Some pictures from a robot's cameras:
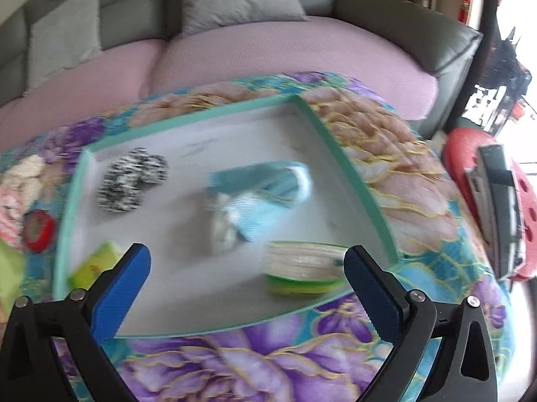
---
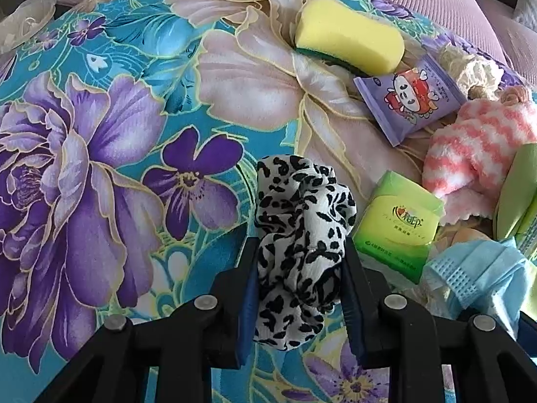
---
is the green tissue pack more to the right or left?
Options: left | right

right

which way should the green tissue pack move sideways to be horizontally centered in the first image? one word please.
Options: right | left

right

